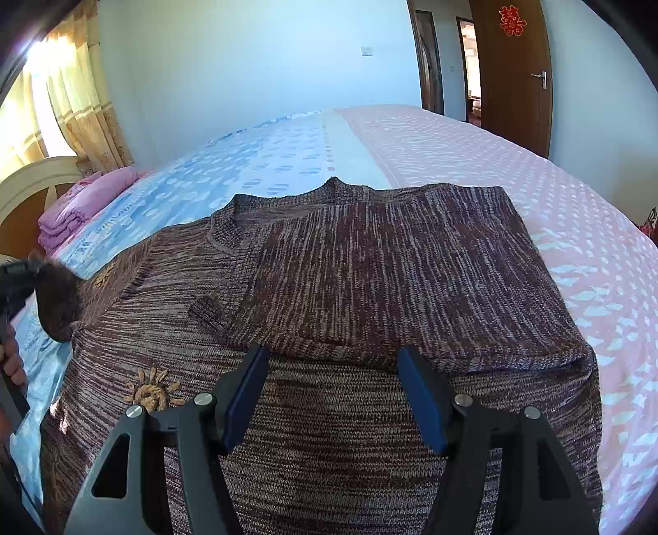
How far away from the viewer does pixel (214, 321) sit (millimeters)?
149 mm
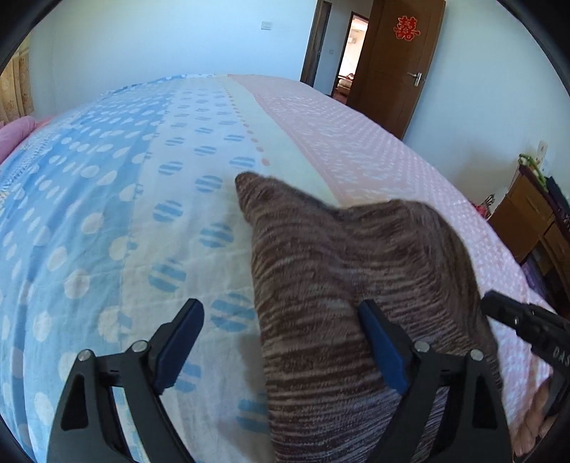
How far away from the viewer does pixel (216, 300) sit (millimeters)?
142 mm
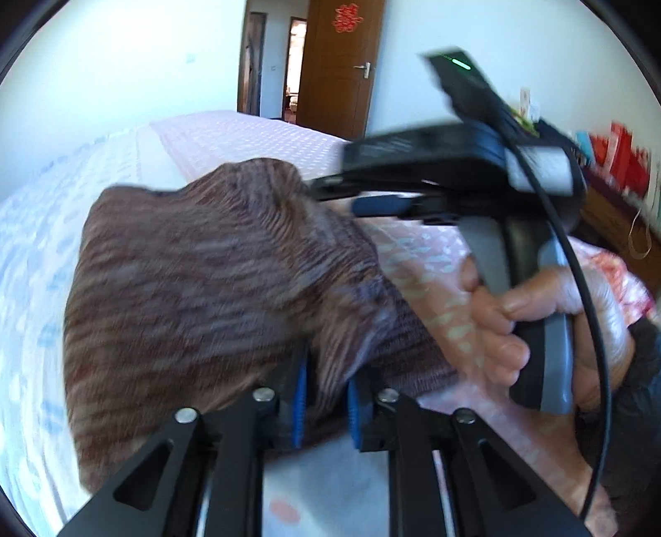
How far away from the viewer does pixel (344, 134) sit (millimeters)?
2139 mm
